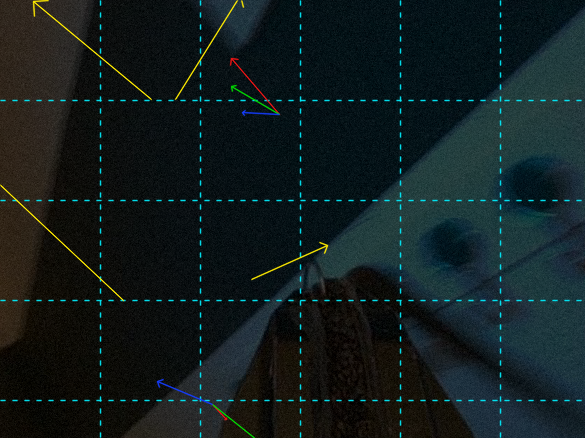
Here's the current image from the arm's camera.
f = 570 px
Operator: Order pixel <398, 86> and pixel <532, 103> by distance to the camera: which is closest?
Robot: Pixel <532, 103>
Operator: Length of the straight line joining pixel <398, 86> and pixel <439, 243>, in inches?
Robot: 2.4 inches
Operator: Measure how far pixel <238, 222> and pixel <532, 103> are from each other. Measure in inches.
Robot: 6.6 inches
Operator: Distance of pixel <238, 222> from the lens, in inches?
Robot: 12.0 inches
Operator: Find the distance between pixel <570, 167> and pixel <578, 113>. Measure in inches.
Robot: 0.6 inches
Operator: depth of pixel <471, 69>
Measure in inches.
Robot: 7.4 inches
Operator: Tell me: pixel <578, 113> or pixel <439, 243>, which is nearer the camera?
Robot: Pixel <578, 113>
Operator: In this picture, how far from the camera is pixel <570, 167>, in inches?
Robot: 6.9 inches
